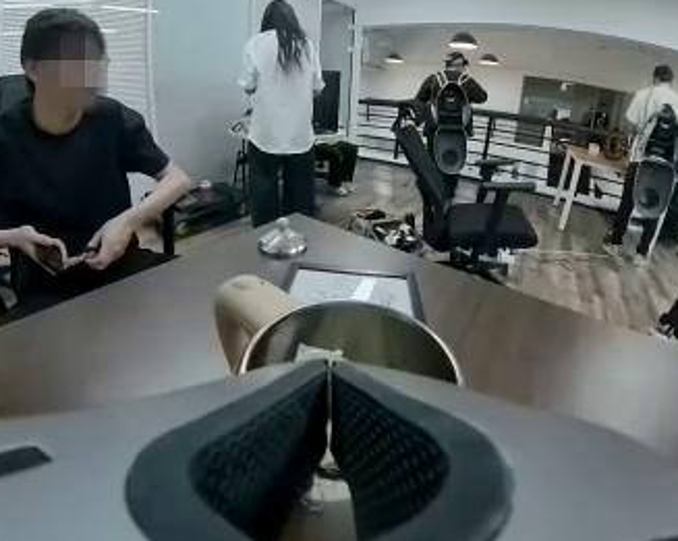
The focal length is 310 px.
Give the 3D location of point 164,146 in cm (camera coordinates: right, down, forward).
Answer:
(-148.7, -101.2, 229.9)

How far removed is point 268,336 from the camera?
0.160m

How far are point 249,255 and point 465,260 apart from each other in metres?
1.579

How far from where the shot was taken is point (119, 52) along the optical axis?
1661mm

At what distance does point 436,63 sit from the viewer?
14.903 feet

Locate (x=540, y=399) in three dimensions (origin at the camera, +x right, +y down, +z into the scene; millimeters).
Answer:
(224, 152, 317)

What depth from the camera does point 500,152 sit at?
423.8 cm

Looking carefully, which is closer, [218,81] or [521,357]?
[521,357]

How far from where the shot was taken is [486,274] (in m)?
1.756

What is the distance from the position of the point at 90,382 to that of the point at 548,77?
18.968 feet

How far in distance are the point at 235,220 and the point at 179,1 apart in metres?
1.962

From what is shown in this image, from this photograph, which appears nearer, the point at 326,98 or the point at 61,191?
the point at 61,191

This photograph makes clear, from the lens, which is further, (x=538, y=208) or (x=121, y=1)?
(x=538, y=208)

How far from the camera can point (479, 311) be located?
17.82 inches

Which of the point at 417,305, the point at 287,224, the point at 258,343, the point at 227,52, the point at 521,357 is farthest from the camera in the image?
the point at 227,52

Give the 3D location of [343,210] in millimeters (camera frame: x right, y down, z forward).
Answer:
(39, -561, 2893)

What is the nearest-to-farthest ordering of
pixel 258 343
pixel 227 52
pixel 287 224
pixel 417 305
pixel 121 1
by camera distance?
pixel 258 343 < pixel 417 305 < pixel 287 224 < pixel 121 1 < pixel 227 52

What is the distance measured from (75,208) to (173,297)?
570 millimetres

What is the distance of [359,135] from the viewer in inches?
199.87

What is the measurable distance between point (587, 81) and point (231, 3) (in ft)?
16.334

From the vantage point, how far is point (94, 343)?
339mm

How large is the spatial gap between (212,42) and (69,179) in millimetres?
2414

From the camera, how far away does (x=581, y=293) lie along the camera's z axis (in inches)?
70.63
